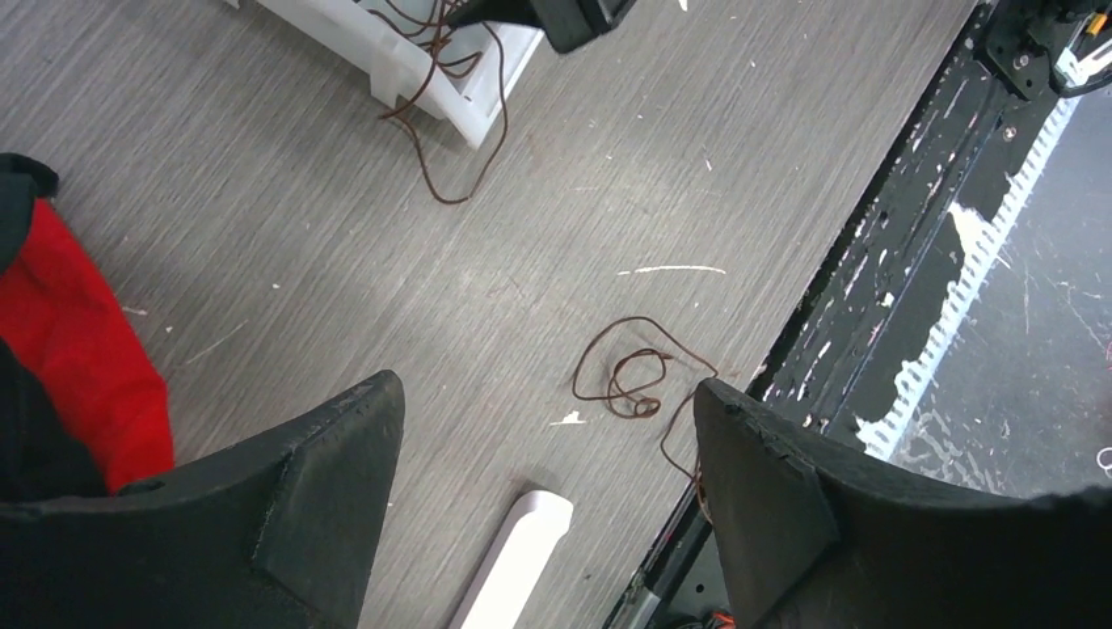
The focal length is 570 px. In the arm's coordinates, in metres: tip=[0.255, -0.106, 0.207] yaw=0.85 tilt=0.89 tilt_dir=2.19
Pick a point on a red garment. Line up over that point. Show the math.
Red garment: at (67, 333)
Spot straight below the gripper: (461, 343)
Gap right in the image ≈ -0.189 m
Gap up in the image ≈ 0.008 m
Image right, in the arm's axes = (cos(yaw), sin(yaw)) = (cos(0.85), sin(0.85)) = (0.660, 0.751)
Image up, in the arm's axes = (-sin(yaw), cos(yaw)) = (-0.751, 0.660)
Move = gap right * image right + gap up * image up = -0.189 * (0.660, 0.751) + 0.008 * (-0.751, 0.660) = (-0.131, -0.137) m
Goal = tip + move = (0.255, -0.106) + (-0.131, -0.137) = (0.124, -0.243) m
Length of the move = sqrt((-0.131)^2 + (-0.137)^2) = 0.190 m
Lined up before moving (within 0.02 m)? 0.190 >= 0.02, so no
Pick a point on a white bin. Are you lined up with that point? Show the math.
White bin: at (450, 101)
Spot straight below the gripper: (461, 343)
Gap right in the image ≈ -0.013 m
Gap up in the image ≈ 0.119 m
Image right, in the arm's axes = (cos(yaw), sin(yaw)) = (cos(0.85), sin(0.85)) = (0.660, 0.751)
Image up, in the arm's axes = (-sin(yaw), cos(yaw)) = (-0.751, 0.660)
Move = gap right * image right + gap up * image up = -0.013 * (0.660, 0.751) + 0.119 * (-0.751, 0.660) = (-0.098, 0.069) m
Goal = tip + move = (0.255, -0.106) + (-0.098, 0.069) = (0.157, -0.037) m
Length of the move = sqrt((-0.098)^2 + 0.069^2) = 0.120 m
Lined up (within 0.02 m)? 0.120 >= 0.02, so no
